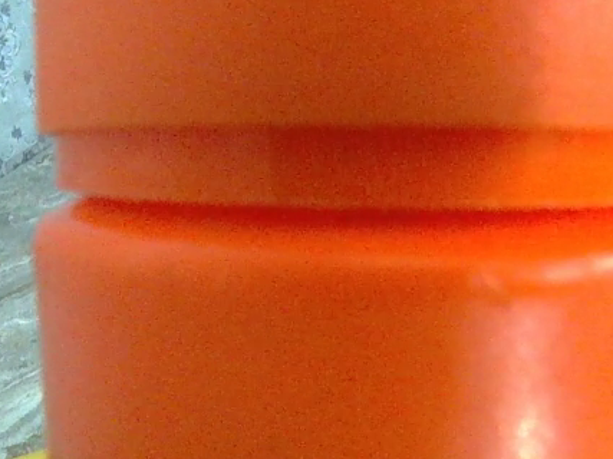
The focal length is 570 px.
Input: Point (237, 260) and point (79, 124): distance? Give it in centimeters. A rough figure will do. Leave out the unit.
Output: 2
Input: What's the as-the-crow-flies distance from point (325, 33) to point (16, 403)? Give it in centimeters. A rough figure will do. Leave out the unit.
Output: 39
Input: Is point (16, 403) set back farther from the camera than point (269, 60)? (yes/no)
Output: yes
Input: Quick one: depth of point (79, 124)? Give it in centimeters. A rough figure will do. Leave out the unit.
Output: 5
